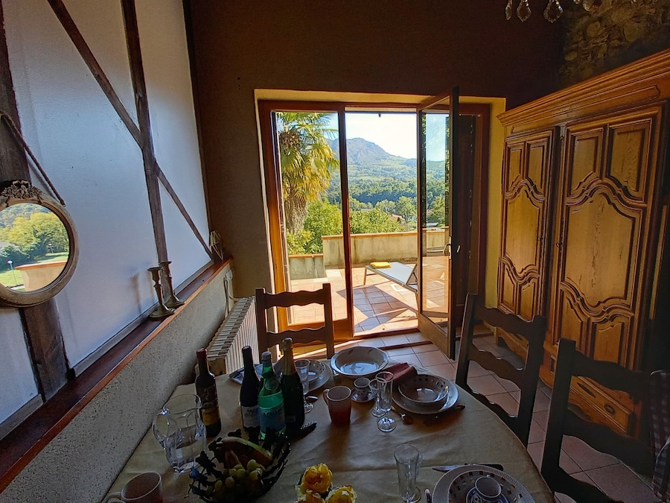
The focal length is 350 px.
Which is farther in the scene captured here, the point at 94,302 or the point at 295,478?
the point at 94,302

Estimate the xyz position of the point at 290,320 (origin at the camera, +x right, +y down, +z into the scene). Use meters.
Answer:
(-0.40, 0.65, 3.43)

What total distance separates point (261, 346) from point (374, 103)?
224 cm

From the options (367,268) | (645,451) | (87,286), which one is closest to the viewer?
(645,451)

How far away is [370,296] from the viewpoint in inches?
177

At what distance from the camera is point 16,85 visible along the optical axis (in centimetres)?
100

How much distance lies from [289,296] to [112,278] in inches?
30.7

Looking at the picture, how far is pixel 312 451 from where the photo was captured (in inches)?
42.0

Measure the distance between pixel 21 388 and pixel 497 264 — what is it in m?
3.08

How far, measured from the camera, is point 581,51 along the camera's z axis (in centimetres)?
257

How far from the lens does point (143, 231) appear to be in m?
1.59

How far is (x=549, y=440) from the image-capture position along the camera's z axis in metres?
1.05

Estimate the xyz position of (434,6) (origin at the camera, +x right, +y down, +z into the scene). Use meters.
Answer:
(0.77, -1.88, 2.63)

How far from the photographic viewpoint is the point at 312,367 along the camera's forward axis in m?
1.54

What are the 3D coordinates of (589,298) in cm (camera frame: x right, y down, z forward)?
(148, 27, 188)

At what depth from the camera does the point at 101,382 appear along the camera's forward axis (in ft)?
3.57

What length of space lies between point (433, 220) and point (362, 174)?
30.0 inches

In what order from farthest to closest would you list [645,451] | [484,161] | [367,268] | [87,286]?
1. [367,268]
2. [484,161]
3. [87,286]
4. [645,451]

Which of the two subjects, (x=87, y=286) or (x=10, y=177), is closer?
(x=10, y=177)

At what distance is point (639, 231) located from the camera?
5.04 ft

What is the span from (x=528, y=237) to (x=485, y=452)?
189 centimetres

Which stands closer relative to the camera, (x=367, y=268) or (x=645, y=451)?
(x=645, y=451)

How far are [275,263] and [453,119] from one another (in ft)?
6.05
